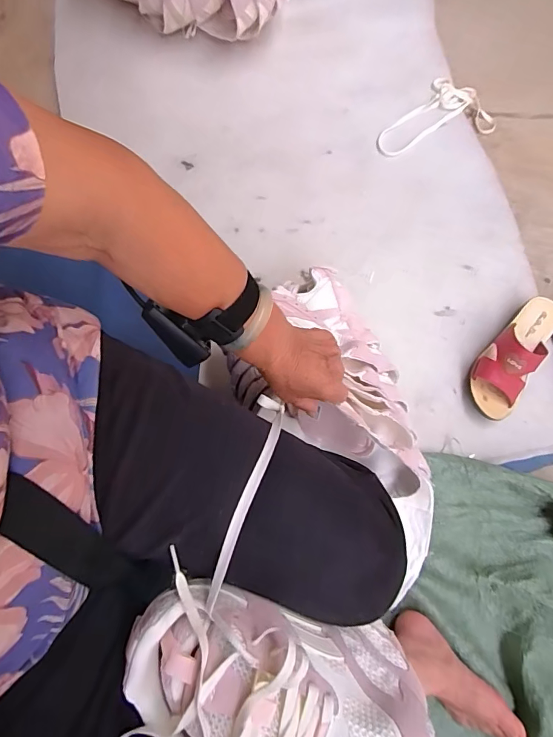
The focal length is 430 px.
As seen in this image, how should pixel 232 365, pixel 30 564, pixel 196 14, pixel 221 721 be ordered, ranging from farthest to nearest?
pixel 196 14, pixel 232 365, pixel 221 721, pixel 30 564

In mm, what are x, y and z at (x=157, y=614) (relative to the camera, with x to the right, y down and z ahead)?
(-87, 179, 321)

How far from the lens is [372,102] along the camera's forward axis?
2.863ft

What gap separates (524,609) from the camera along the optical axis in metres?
0.661

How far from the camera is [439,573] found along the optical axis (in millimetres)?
680

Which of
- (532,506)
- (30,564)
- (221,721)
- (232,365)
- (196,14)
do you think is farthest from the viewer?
(196,14)

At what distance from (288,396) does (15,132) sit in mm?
311

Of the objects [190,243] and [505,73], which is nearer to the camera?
[190,243]

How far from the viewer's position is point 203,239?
310 millimetres

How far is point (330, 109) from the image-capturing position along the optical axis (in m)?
0.878

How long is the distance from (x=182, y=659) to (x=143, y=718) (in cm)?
5.2

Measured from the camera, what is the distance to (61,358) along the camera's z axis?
0.326 metres

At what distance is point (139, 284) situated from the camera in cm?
31.2

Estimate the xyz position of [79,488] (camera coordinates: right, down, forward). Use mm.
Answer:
(-135, 82, 300)

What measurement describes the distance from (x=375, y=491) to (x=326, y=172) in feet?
2.197

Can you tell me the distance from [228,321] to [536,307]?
620mm

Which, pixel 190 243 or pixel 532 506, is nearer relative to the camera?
pixel 190 243

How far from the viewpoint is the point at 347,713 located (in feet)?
0.992

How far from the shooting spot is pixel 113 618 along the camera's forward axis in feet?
1.238

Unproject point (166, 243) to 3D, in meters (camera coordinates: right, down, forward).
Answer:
(-0.074, -0.084, 0.290)

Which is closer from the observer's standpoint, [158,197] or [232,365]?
[158,197]

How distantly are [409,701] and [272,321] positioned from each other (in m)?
0.308

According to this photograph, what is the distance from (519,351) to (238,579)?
1.877ft
